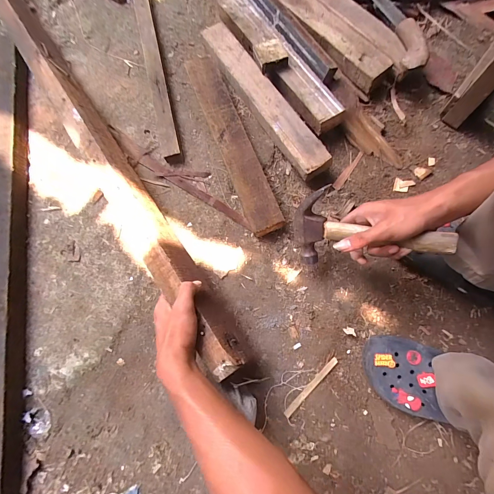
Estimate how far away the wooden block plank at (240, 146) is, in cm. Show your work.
Edges: (195, 56), (271, 233)
Physical size ≈ 37.3 cm
Size in pixels = √((271 - 195)² + (233 - 56)²) = 193 px
Focal length ≈ 280 px
Distance = focal length · physical size / size in pixels = 280 · 37.3 / 193 = 54.1 cm
